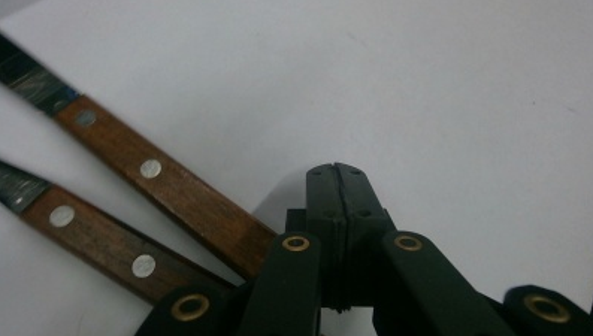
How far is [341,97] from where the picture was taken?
132 millimetres

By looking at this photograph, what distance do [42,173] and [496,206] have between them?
0.523ft

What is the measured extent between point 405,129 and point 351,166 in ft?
0.120

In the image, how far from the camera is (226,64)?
13.0 centimetres

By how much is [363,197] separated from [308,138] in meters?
0.046

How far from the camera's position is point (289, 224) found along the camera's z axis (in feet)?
0.276

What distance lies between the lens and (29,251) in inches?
3.71

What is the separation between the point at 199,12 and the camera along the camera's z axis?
13.9 centimetres

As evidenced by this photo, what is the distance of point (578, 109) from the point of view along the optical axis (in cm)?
15.0

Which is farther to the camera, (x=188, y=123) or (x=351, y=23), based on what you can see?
(x=351, y=23)

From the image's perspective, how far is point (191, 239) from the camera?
0.099 metres

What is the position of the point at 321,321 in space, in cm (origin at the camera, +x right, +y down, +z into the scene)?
(0.8, 4.6, 9.6)

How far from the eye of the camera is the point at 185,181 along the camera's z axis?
4.14 inches

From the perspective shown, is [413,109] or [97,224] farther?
[413,109]

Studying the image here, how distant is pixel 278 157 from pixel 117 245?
5.8 centimetres

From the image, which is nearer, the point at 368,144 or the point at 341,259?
the point at 341,259

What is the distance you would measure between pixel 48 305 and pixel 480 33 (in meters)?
0.205

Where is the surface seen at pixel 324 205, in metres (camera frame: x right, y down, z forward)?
(0.007, 0.009, 0.081)

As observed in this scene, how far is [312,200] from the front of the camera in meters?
0.083

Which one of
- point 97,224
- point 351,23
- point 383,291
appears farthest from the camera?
point 351,23

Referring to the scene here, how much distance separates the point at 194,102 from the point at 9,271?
74mm

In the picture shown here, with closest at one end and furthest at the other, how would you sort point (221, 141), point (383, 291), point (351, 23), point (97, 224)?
point (383, 291) → point (97, 224) → point (221, 141) → point (351, 23)

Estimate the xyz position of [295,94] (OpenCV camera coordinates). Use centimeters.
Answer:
(0.0, -2.9, 12.9)
